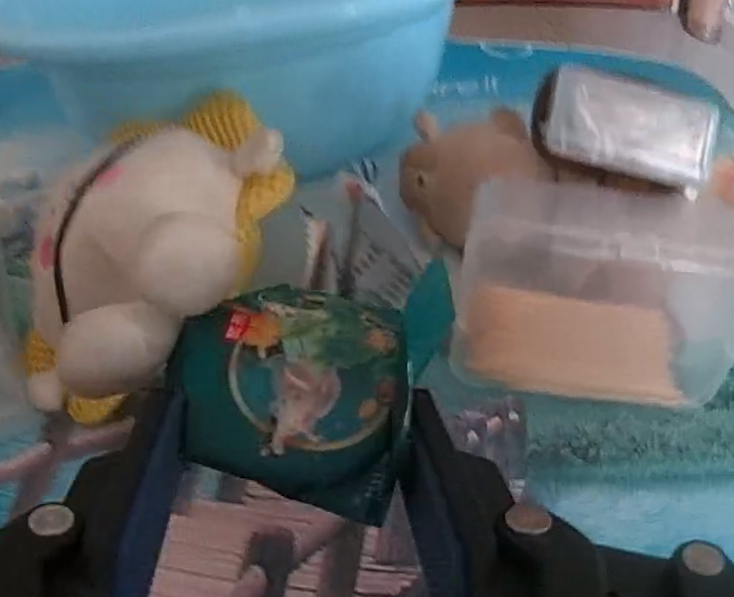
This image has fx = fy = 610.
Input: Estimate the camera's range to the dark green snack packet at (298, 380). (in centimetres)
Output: 12.5 cm
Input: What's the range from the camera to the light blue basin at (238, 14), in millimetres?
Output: 165 mm
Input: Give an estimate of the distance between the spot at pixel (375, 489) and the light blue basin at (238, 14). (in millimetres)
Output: 138 mm
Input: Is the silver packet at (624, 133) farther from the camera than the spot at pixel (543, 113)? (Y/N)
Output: N
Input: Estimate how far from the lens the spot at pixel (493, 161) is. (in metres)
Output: 0.201 m
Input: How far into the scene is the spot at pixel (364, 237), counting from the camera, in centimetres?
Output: 19.2 cm
